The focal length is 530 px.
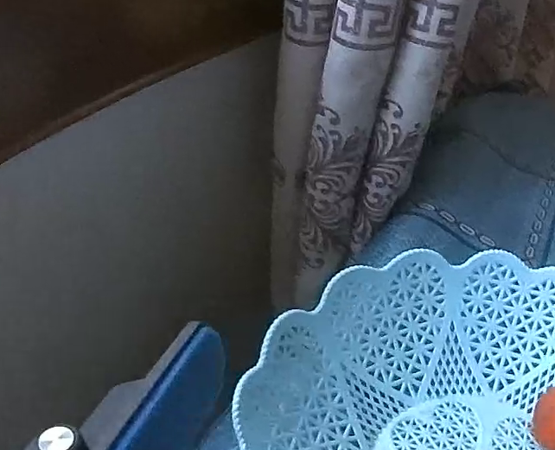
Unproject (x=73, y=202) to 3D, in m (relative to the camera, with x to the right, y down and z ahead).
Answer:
(-0.108, -0.010, 0.266)

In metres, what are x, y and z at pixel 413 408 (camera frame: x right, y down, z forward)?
(0.065, 0.096, 0.257)

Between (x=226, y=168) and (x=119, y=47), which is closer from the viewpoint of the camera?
(x=119, y=47)

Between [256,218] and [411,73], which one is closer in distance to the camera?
[411,73]

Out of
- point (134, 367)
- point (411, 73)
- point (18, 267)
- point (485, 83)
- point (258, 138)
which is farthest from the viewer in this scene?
point (485, 83)

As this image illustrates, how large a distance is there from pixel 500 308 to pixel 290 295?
190 mm

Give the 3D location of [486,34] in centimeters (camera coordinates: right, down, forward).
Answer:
(23.4, -22.1, 55.2)

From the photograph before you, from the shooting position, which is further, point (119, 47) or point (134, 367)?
point (134, 367)

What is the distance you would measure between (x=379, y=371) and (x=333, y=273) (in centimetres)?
11.2

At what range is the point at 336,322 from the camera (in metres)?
0.254

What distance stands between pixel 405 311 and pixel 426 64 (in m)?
0.136

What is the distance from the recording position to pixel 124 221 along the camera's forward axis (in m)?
0.301

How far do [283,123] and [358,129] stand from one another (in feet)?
0.183

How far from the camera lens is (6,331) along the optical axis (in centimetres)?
25.1

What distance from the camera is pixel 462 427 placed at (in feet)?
0.805

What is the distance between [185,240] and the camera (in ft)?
1.150

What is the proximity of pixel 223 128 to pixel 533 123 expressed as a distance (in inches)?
12.72

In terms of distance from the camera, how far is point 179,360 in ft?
0.330

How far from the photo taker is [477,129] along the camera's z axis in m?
0.447

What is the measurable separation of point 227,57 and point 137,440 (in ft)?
0.901

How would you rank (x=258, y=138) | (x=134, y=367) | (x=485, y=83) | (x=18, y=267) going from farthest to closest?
(x=485, y=83), (x=258, y=138), (x=134, y=367), (x=18, y=267)

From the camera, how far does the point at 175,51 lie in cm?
28.5

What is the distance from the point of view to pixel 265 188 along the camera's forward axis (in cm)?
40.4
